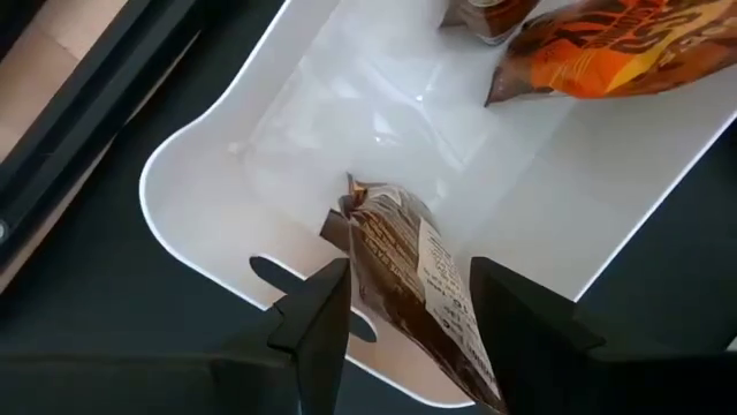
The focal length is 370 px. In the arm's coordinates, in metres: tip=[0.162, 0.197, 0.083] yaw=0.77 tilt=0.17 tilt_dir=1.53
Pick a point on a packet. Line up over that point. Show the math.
Packet: pixel (605, 47)
Where the gripper would land: (370, 209)
Offset right in the image ≈ 0.063 m
Offset up in the image ≈ 0.066 m
Image right, in the arm's axes = (cos(yaw), sin(yaw)) = (cos(0.77), sin(0.77)) = (0.718, 0.696)
Image up, in the arm's axes = (-sin(yaw), cos(yaw)) = (-0.696, 0.718)
Move = offset right * image right + offset up * image up = 0.063 * (0.718, 0.696) + 0.066 * (-0.696, 0.718) = (-0.001, 0.091) m
Target = tip + move = (0.162, 0.197) + (-0.001, 0.091) = (0.161, 0.288) m
Distance to move = sqrt((-0.001)^2 + 0.091^2) = 0.091 m
Lined up to begin with (within 0.02 m)? 0.091 >= 0.02, so no
